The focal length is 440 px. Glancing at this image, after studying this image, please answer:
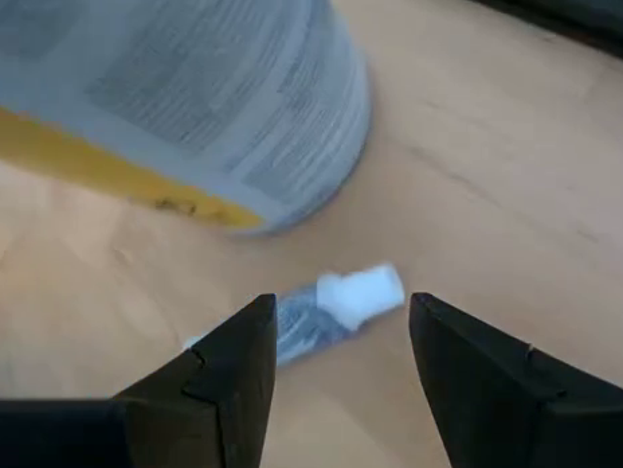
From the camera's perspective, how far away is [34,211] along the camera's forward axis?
0.263 meters

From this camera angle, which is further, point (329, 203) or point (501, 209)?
point (329, 203)

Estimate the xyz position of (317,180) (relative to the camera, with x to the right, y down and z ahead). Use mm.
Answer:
(2, -20, 166)

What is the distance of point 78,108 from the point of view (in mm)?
86

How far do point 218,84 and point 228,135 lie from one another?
17 mm

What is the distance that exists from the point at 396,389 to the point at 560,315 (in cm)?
6.2

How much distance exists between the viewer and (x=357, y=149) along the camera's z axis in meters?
0.180

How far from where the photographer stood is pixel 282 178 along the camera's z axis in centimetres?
14.8

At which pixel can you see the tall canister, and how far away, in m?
[137,85], 0.089 m

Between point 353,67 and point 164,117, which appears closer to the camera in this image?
point 164,117

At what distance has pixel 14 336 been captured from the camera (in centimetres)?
25.1

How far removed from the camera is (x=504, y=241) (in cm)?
15.7

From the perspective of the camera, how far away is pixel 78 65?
78 mm

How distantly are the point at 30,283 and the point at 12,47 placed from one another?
22.6 centimetres

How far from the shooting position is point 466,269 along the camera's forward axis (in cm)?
16.0

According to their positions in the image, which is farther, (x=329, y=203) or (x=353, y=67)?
(x=329, y=203)

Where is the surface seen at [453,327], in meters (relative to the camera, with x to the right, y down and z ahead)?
(0.027, 0.018, 0.083)

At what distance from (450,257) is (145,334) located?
149mm
